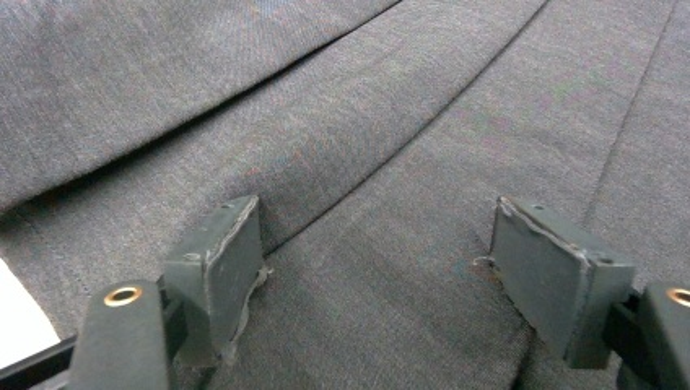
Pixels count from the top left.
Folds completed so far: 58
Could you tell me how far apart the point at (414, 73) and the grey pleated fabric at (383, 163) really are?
Approximately 4.5 cm.

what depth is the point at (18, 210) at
The camera is 10.4 cm from the point at (18, 210).

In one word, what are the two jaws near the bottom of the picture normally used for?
Gripping

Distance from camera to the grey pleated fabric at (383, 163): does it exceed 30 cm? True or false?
false

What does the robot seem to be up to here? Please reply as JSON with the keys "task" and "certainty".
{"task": "handling or smoothing a piece of cloth", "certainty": "medium"}

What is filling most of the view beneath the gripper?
Dark grey cloth with folds

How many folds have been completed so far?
58 folds

